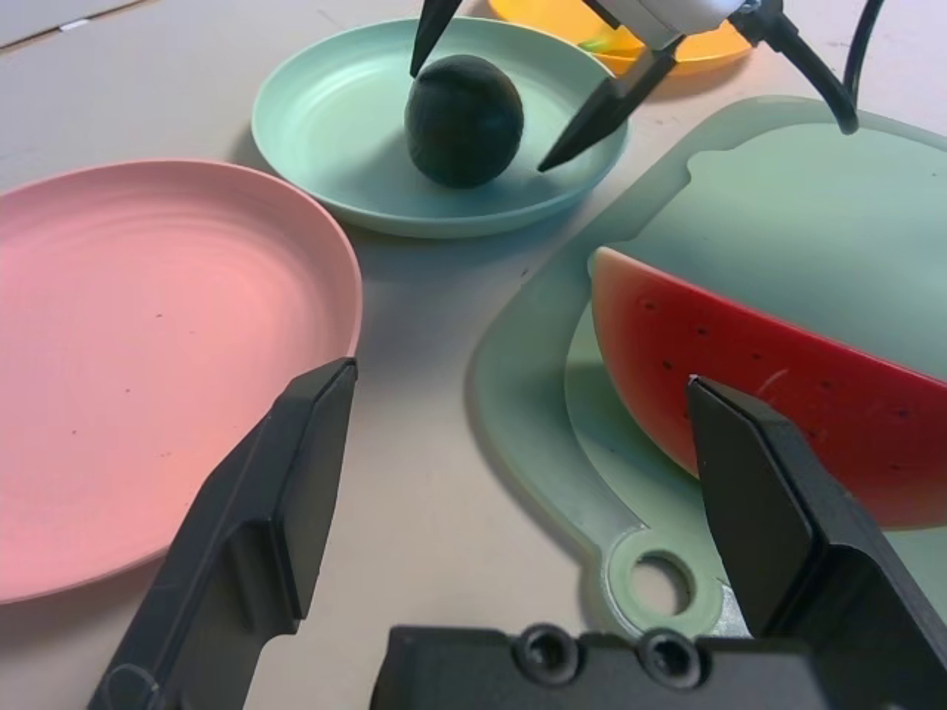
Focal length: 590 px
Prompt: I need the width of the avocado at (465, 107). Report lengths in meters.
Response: 0.058

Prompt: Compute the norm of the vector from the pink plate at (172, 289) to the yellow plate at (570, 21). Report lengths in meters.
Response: 0.325

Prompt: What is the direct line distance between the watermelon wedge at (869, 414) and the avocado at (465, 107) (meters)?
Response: 0.208

